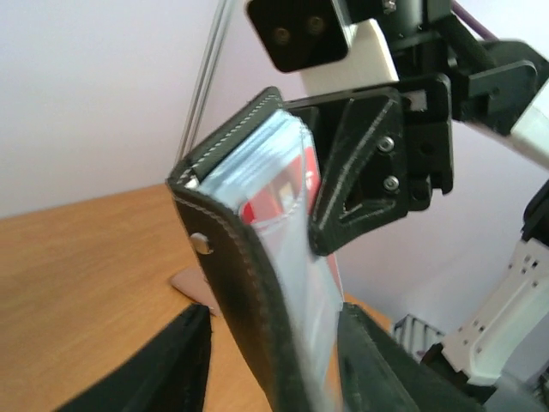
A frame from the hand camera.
How do the spot at 437,277 and the spot at 483,127 compare, which is closer to the camera?

The spot at 483,127

What's the depth to the spot at 124,201?

31.8 in

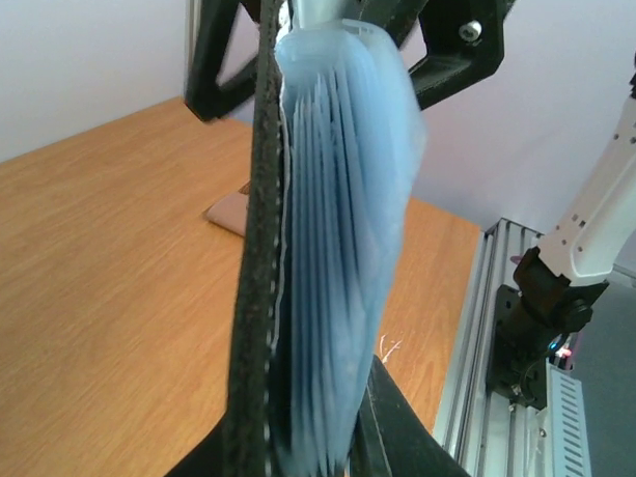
How do the spot at 232,246 and the spot at 585,265 compare, which is closer to the camera?

The spot at 585,265

What's the depth to the spot at 352,352?

2.5 in

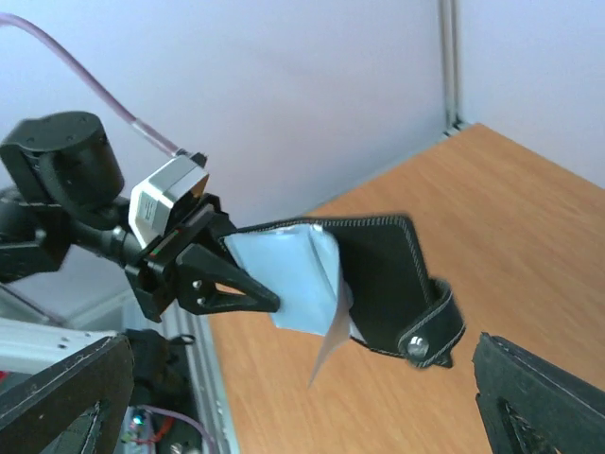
How do the spot at 59,210 and the spot at 399,252 compare, which is closer to the camera?

The spot at 399,252

What's the depth to the spot at 412,158?

31.9 in

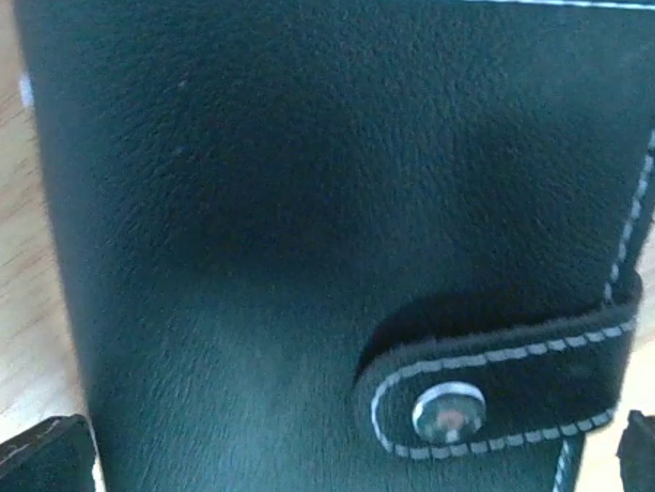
What's the depth to the spot at 536,89?

2.5 in

